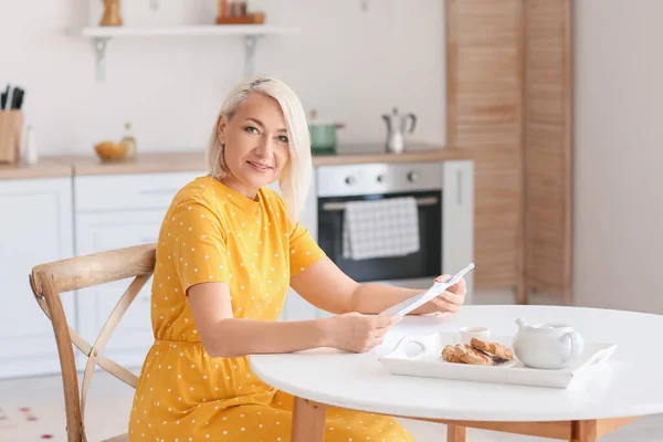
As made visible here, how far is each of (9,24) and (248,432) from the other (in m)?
3.24

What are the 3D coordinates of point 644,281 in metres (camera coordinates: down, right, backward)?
(0.26, 1.35, -4.78)

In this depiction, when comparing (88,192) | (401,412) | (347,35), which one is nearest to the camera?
(401,412)

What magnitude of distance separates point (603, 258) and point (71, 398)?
3.39 metres

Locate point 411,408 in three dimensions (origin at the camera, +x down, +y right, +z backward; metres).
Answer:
(0.29, 0.12, -1.71)

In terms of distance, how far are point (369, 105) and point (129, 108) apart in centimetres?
116

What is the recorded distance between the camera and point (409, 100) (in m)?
5.46

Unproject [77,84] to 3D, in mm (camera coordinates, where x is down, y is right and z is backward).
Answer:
(-602, -1118, -4902)

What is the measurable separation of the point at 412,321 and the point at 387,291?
0.12 metres

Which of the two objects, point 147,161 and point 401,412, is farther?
point 147,161

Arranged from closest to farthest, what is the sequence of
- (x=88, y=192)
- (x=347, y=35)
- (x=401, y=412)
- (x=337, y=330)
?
(x=401, y=412) < (x=337, y=330) < (x=88, y=192) < (x=347, y=35)

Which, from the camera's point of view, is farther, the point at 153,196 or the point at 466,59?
the point at 466,59

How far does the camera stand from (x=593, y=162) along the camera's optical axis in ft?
16.8

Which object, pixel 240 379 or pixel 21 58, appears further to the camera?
pixel 21 58

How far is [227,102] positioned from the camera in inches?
91.9

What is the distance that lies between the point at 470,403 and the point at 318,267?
2.67 ft

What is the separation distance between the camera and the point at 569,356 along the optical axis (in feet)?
6.10

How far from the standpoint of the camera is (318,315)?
479 cm

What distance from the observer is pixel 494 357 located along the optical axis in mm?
1944

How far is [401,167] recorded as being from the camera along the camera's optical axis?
4.83 meters

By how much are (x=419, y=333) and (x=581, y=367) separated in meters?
0.41

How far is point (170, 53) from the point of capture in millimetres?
5031

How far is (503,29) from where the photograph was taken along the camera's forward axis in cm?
542
